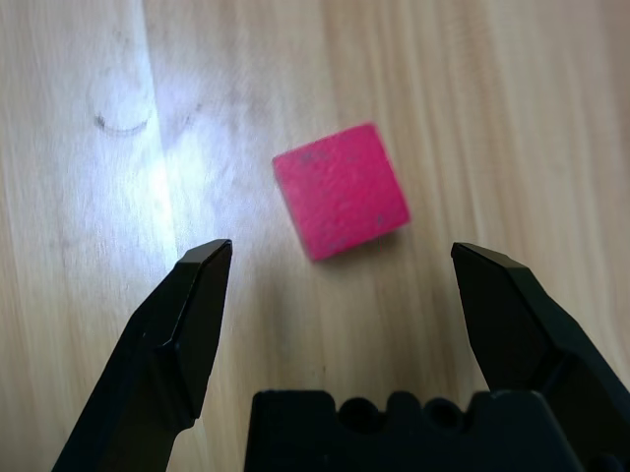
1. From this vantage point, how far off is the red block at (340,190) in m?
0.147
2. Tell me how far into the scene the spot at pixel (457,92) sits, measured from the camera. In m, please.
0.192
3. distance camera the spot at pixel (112,88)
In m, please.
0.181
4. Distance between the spot at pixel (112,88) and the red block at (340,190) please
In m, please.
0.122
5. the camera and the spot at pixel (244,344) less than 0.1 meters apart? Write 1 for yes and 0 for no.
0
6. please estimate depth for the spot at pixel (41,352)
In m, please.
0.169
